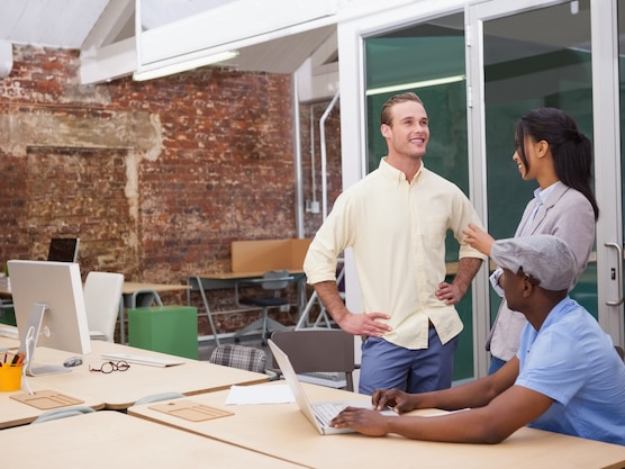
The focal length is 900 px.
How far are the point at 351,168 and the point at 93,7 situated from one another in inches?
172

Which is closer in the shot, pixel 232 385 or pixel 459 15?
pixel 232 385

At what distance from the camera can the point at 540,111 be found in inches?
124

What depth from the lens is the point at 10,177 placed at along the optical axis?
29.1 ft

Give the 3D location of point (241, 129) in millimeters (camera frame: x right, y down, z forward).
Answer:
(-822, -1204, 10402)

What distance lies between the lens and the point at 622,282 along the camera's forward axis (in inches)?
167

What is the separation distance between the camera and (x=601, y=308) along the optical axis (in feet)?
14.1

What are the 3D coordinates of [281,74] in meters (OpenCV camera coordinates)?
(-0.37, -1.89, 10.71)

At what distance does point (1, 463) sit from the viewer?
234 cm

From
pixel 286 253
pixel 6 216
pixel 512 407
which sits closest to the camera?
pixel 512 407

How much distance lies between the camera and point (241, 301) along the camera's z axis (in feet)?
32.2

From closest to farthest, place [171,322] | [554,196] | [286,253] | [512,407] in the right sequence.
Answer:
[512,407] → [554,196] → [171,322] → [286,253]

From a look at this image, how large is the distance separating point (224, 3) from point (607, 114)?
3.45 metres

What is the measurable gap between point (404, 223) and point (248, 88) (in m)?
7.21

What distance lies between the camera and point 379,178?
142 inches

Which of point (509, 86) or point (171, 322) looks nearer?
point (509, 86)

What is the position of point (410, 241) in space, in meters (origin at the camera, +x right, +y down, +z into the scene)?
(0.39, 0.03, 3.53)

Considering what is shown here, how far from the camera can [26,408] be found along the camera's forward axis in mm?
3054

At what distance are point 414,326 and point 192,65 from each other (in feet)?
15.6

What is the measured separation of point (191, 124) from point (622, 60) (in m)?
6.45

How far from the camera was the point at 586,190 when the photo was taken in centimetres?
315

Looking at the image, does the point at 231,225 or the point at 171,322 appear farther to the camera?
the point at 231,225

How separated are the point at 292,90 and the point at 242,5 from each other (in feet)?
13.8
